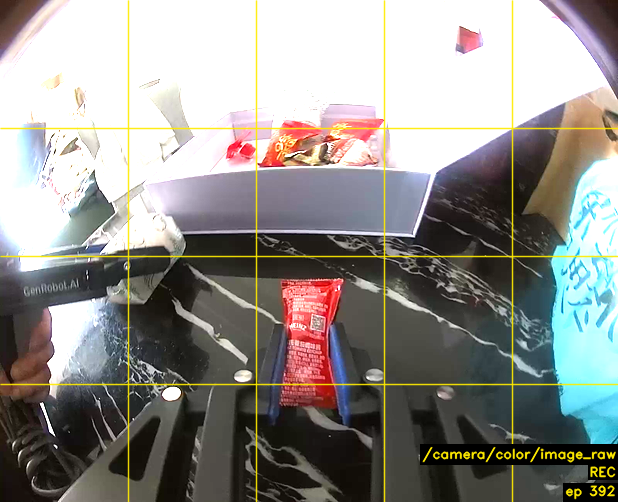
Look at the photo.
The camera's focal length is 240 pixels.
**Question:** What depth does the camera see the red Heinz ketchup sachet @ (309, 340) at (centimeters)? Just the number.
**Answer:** 12.0

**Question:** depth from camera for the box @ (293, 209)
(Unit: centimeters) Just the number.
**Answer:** 16.8

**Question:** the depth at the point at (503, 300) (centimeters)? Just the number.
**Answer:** 13.2

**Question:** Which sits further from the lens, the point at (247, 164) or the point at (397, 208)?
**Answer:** point at (247, 164)

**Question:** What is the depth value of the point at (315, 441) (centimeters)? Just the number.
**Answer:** 9.4

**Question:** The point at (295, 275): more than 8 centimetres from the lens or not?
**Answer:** Yep.

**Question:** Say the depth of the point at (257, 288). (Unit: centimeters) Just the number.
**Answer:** 15.5

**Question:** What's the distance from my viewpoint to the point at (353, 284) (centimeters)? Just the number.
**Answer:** 15.3

